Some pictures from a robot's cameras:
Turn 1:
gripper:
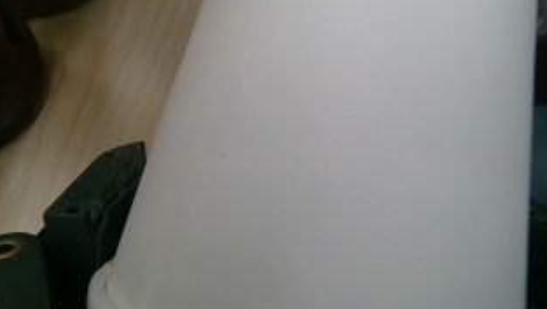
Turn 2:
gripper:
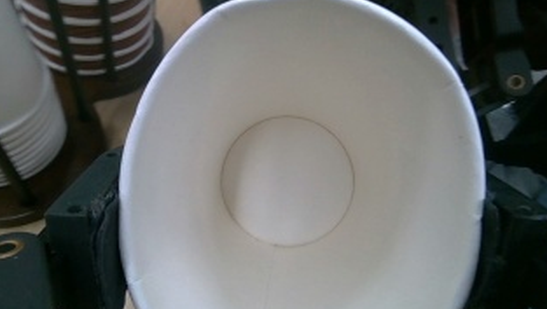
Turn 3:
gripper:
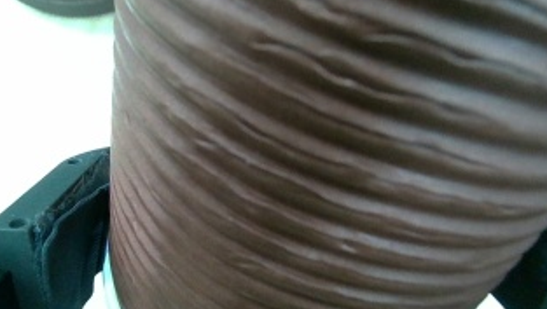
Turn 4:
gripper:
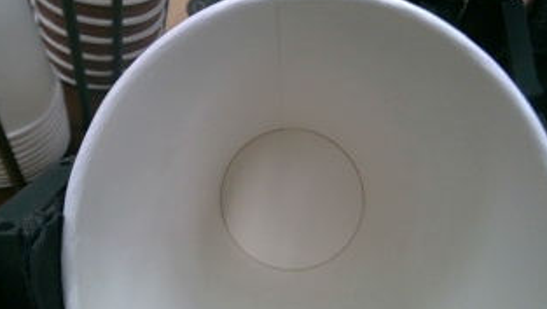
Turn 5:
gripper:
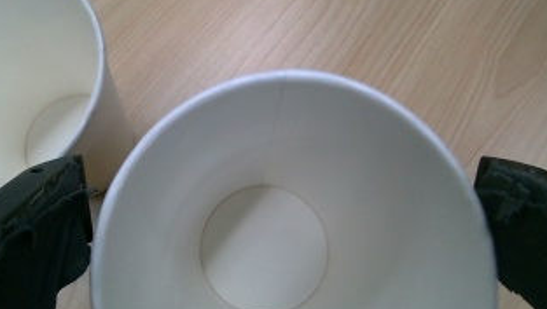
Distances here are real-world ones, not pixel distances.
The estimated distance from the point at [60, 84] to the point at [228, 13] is 0.099 m.
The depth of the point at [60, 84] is 0.179 m.
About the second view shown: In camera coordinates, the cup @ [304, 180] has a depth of 0.115 m.
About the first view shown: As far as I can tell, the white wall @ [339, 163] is 0.058 m from the camera.
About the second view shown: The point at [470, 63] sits 0.142 m from the camera.
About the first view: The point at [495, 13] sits 0.065 m from the camera.
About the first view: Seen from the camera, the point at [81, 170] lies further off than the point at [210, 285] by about 0.121 m.
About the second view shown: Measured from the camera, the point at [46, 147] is 0.203 m away.
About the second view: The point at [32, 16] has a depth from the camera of 0.219 m.
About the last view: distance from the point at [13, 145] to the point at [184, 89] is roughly 0.089 m
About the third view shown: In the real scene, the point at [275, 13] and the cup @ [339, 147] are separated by 0.016 m, point to point.
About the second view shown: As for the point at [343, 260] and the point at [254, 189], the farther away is the point at [254, 189].
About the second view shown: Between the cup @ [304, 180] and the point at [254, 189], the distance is 0.016 m.
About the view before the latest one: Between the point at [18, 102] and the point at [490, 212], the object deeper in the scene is the point at [18, 102].
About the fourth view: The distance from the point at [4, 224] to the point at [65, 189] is 0.014 m.
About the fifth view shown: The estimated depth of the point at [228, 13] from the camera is 0.216 m.
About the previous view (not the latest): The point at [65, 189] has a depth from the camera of 0.070 m.
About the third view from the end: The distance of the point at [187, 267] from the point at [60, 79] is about 0.166 m.
